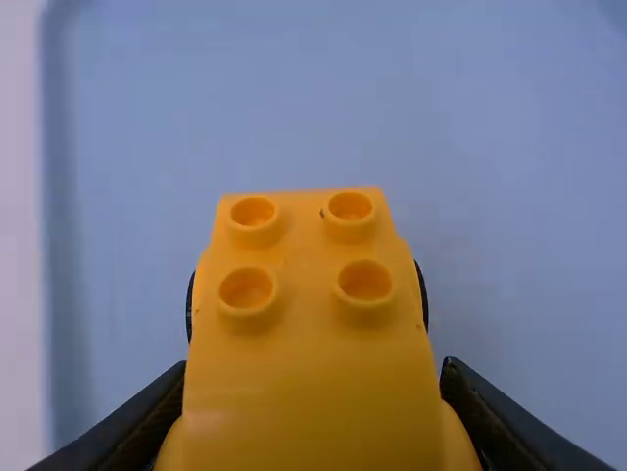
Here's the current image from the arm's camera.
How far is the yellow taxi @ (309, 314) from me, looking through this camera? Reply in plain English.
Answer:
The yellow taxi @ (309, 314) has a depth from the camera of 6.4cm.
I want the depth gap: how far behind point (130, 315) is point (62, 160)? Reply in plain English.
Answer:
Measured from the camera, point (62, 160) sits behind point (130, 315) by 2.6cm.
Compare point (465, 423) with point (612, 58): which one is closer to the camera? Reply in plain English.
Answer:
Of the two, point (465, 423) and point (612, 58), the one nearest the camera is point (465, 423).
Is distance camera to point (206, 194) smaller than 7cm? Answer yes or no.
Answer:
No
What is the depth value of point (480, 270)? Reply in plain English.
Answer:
The distance between the lens and point (480, 270) is 14.0cm.
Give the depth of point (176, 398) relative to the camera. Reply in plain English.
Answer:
Looking through the camera, point (176, 398) is about 7.8cm away.
